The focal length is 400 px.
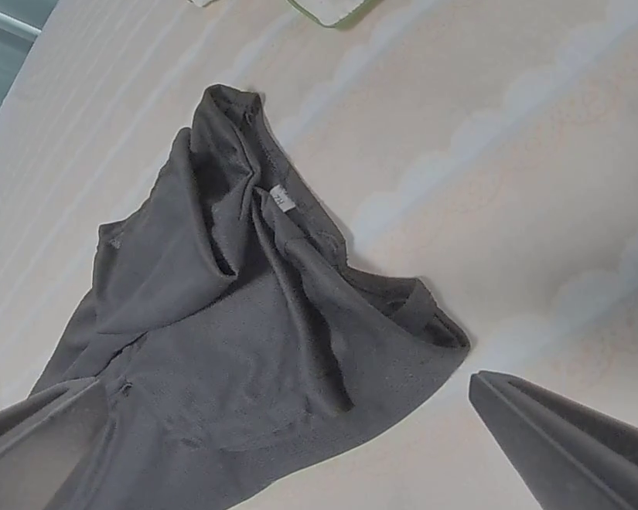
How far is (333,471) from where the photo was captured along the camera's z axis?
17.7 centimetres

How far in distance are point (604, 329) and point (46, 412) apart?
0.159m

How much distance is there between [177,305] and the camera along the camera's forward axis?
0.233 metres

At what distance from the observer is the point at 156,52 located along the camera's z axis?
0.355m

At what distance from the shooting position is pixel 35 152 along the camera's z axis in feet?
2.002

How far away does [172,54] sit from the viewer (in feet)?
1.084

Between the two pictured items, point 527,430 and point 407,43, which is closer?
point 527,430

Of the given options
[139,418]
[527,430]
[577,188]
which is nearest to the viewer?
[527,430]

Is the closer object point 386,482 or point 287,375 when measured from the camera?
point 386,482

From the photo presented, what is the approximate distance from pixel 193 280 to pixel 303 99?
122mm

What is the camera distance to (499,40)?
154 mm

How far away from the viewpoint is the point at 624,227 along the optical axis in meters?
0.122

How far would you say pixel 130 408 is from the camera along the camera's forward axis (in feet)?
0.870

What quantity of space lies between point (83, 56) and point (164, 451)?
24.21 inches

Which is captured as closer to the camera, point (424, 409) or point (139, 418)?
point (424, 409)

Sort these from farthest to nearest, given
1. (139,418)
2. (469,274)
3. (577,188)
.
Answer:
(139,418)
(469,274)
(577,188)

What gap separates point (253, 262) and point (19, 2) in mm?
1707

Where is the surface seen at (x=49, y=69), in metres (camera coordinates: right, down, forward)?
(-0.605, -0.400, 0.711)

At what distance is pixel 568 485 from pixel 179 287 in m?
0.210

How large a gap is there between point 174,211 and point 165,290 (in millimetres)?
49

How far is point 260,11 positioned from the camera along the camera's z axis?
0.258 metres

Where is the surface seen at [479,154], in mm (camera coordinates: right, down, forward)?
(67, -40, 157)

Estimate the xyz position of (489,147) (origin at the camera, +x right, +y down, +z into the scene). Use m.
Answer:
(0.070, -0.042, 0.155)
